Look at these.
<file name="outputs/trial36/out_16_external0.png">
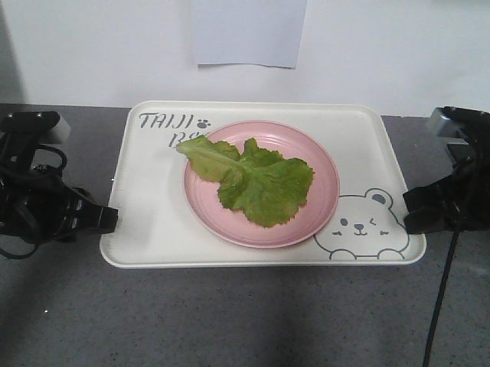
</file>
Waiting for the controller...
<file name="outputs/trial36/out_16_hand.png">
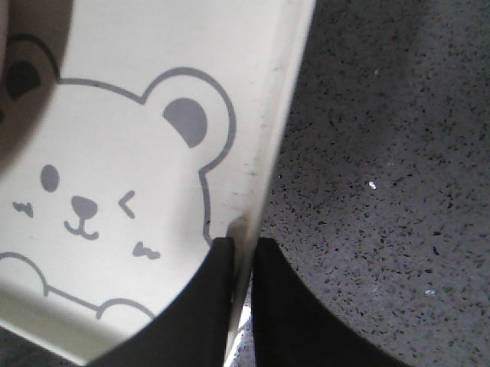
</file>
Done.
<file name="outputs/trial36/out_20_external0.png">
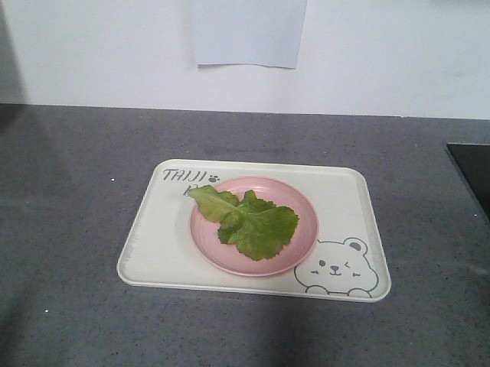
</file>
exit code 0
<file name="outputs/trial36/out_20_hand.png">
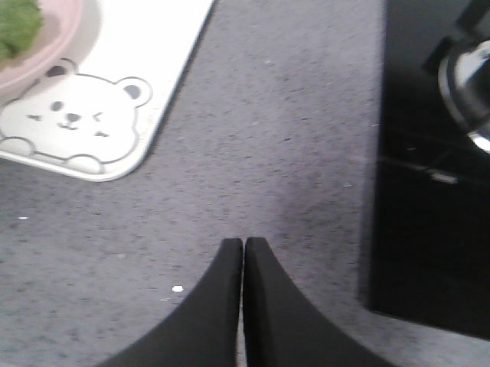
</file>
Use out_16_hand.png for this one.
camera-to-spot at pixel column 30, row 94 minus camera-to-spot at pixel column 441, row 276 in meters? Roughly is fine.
roughly -0.06 m

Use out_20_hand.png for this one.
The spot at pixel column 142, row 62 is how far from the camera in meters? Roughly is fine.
roughly 0.36 m

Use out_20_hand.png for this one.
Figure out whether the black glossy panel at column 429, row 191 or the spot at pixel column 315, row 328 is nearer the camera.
the spot at pixel column 315, row 328

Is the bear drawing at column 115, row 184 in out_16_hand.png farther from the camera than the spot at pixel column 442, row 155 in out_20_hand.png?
no

